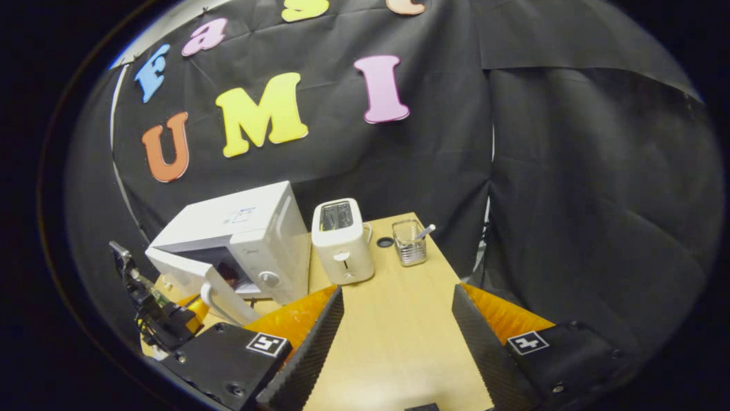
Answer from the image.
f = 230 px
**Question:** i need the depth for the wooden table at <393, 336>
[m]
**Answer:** 0.381

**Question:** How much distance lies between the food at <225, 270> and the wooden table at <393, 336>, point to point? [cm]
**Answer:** 53.1

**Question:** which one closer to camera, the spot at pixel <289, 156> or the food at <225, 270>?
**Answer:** food at <225, 270>

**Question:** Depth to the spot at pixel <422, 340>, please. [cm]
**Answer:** 35.9

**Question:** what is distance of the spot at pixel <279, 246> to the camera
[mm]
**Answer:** 441

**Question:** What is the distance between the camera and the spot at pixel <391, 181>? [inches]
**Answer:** 34.4

